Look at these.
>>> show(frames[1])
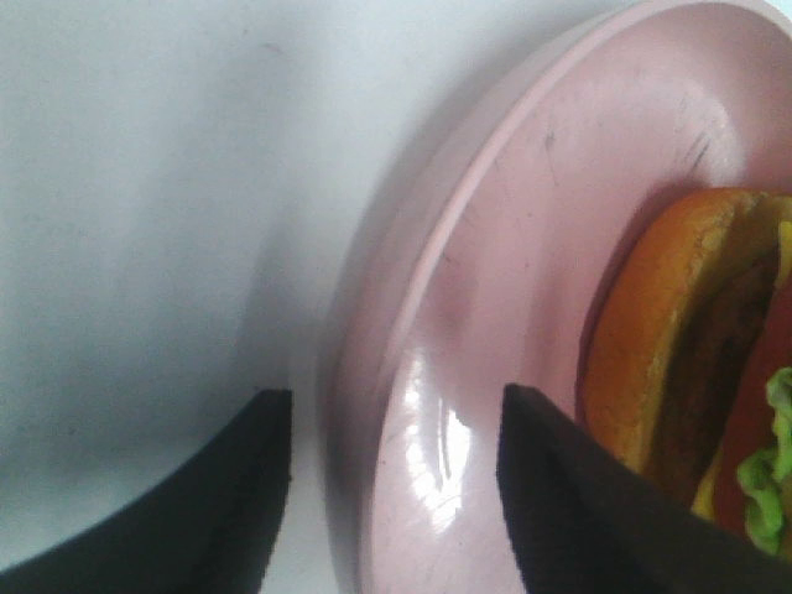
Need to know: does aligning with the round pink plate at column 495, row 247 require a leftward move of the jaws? no
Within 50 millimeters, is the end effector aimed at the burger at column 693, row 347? no
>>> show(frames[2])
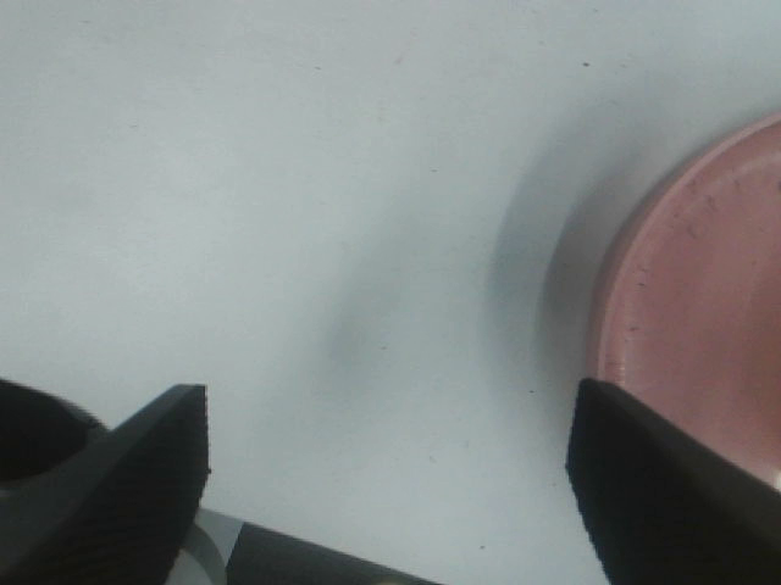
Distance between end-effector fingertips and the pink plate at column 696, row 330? 178 millimeters
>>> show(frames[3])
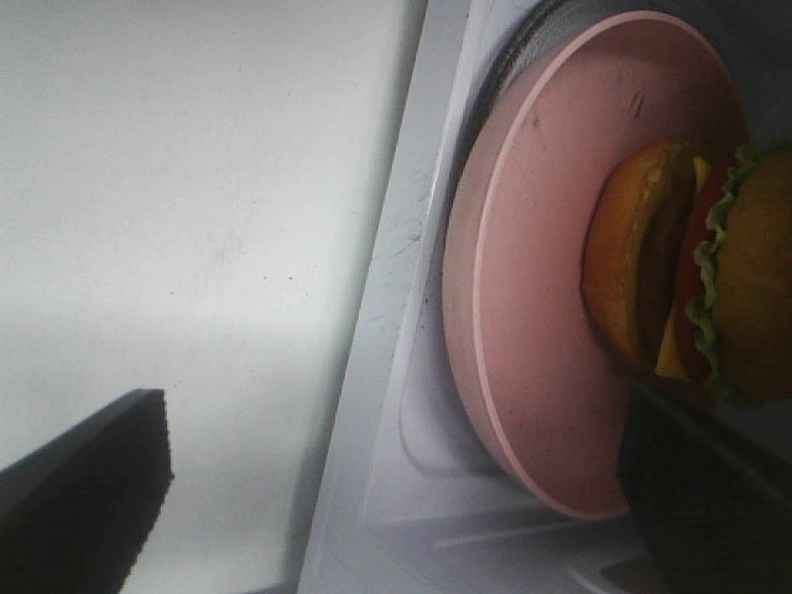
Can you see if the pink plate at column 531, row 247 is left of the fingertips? no
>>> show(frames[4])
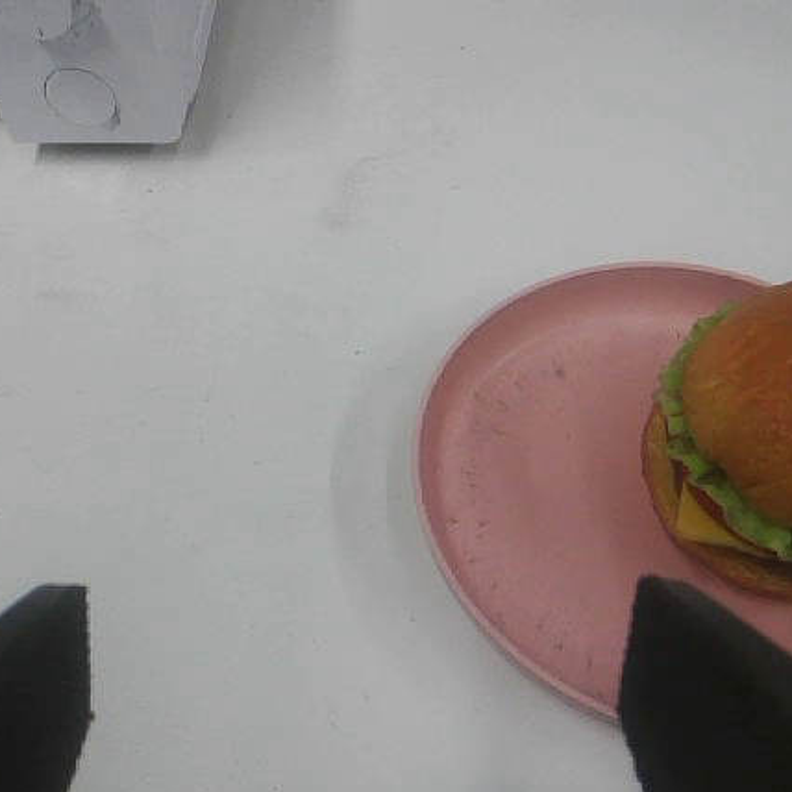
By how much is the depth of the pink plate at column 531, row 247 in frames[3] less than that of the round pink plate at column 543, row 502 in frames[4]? 112 millimeters
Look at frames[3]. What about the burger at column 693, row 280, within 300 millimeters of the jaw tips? yes
